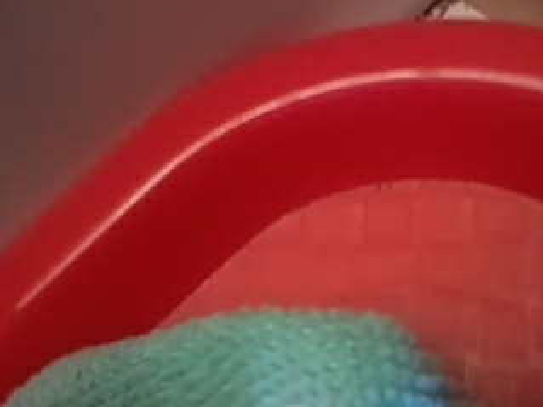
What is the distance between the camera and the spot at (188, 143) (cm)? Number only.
8.8
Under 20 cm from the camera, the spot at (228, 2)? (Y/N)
Y
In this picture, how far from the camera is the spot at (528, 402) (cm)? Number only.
7.2
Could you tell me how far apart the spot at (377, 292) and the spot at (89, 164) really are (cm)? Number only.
4.9
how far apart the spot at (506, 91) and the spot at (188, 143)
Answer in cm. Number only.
4.7
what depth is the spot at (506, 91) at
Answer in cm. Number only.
7.7
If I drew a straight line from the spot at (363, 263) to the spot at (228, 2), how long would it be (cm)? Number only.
4.5
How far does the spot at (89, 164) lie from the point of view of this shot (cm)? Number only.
9.1
